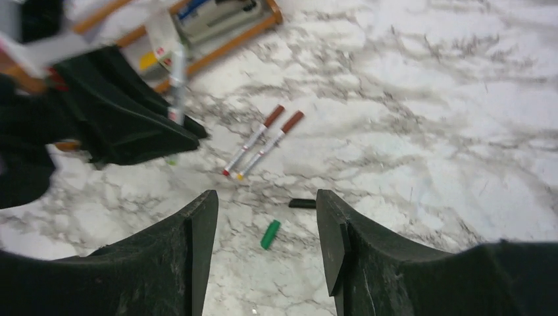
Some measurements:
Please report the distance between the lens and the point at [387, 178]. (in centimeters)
It's 38.2 centimeters away.
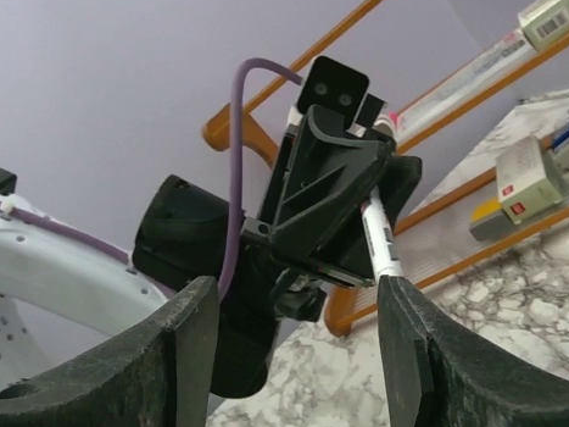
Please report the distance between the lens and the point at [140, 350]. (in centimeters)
It's 9.1 centimeters away.
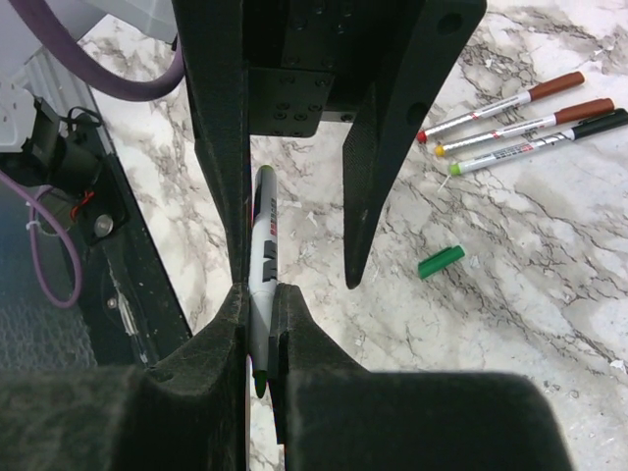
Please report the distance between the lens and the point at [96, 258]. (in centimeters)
It's 51.4 centimeters away.
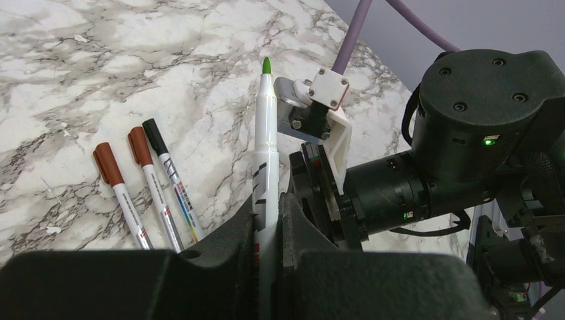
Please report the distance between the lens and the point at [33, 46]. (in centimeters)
It's 27.3 centimeters away.
